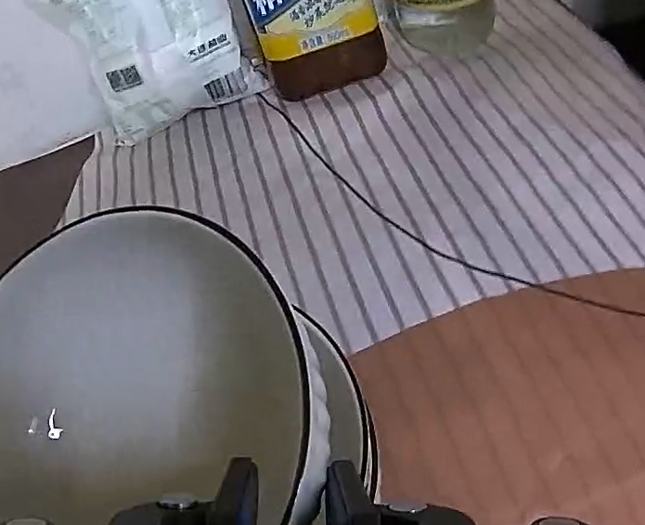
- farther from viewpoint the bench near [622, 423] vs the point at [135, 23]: point at [135, 23]
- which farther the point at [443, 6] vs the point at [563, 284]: point at [443, 6]
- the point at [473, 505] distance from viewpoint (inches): 9.0
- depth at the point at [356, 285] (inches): 12.3
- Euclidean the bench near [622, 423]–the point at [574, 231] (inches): 4.0
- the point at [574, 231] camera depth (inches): 12.0
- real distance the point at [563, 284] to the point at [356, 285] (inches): 3.7
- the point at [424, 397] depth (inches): 10.5
